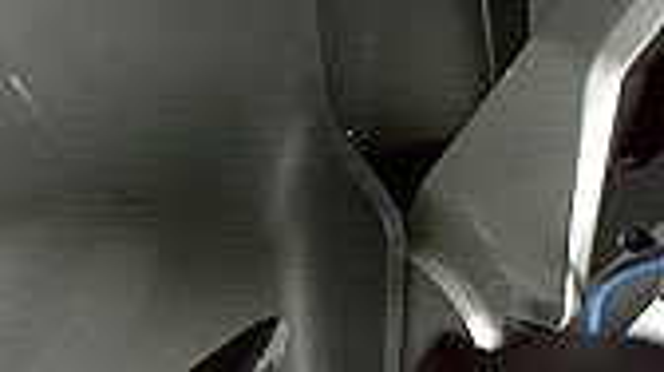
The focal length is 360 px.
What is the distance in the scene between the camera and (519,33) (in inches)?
10.52

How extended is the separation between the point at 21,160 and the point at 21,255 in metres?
0.032

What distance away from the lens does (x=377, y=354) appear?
0.169 metres

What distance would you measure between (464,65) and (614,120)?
0.572 ft

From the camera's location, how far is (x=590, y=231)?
119 millimetres

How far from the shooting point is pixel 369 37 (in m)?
0.223

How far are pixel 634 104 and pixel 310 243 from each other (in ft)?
0.425

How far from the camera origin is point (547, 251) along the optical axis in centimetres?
12.7

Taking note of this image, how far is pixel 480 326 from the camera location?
0.469ft

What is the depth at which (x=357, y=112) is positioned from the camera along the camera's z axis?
221 mm

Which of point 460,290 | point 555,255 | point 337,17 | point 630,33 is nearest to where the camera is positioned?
point 630,33

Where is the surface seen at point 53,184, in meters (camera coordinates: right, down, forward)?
(-0.093, -0.004, 0.120)

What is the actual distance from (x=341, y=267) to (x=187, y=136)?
8.7 centimetres

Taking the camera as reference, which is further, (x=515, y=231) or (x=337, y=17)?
(x=337, y=17)

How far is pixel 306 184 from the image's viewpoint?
16.4cm

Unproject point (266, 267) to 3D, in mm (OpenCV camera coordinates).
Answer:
(-28, 33, 165)

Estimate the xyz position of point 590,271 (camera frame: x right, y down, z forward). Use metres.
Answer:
(0.090, 0.026, 0.121)

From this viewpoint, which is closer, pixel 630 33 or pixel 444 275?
pixel 630 33

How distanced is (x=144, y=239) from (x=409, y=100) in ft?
0.606

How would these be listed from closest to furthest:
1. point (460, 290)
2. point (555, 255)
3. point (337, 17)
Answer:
point (555, 255) → point (460, 290) → point (337, 17)

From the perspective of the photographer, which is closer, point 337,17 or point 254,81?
point 254,81

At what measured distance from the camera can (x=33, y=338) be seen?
0.122 m

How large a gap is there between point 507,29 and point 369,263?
0.230 meters
